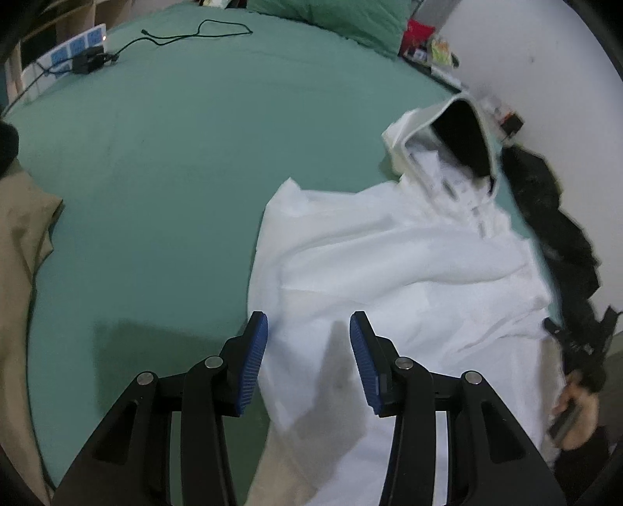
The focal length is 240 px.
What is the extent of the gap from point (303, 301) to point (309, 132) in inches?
6.77

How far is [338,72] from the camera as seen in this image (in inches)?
13.66

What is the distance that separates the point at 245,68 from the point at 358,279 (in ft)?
1.040

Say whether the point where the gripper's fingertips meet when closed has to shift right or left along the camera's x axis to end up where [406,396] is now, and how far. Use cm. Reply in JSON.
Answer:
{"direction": "right", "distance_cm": 2.9}

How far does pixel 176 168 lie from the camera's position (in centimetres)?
15.0

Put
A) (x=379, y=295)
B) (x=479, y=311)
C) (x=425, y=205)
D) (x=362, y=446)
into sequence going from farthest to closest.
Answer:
1. (x=425, y=205)
2. (x=479, y=311)
3. (x=379, y=295)
4. (x=362, y=446)

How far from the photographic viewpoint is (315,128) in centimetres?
22.5

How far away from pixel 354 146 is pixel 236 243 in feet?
0.556

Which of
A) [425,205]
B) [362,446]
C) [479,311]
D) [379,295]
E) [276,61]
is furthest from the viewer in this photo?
[276,61]

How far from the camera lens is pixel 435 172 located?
0.742 feet

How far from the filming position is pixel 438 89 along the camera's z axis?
685 millimetres

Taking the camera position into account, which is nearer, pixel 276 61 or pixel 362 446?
pixel 362 446

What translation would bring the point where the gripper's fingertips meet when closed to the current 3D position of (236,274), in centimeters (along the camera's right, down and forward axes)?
(-4.2, -2.3, 0.4)

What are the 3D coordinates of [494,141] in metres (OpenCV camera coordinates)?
(0.733, -0.447, 0.659)

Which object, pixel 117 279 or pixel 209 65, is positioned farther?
pixel 209 65

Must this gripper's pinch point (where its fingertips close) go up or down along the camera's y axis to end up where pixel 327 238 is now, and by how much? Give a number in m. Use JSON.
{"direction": "up", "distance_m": 0.045}

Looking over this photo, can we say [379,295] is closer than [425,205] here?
Yes

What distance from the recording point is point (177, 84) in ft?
0.639

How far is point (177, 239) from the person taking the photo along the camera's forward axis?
12.9cm

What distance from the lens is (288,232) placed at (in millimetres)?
147

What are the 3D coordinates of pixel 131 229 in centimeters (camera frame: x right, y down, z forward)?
(-11.2, -1.6, 12.0)

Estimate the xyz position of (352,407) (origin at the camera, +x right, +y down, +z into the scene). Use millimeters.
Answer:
(23, 83, 110)

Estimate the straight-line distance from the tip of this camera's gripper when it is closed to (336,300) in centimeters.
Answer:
1.8

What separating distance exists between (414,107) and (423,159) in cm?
28.7

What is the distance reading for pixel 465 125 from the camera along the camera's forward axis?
0.774ft

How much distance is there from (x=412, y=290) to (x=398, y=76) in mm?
673

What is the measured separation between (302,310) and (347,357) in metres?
0.036
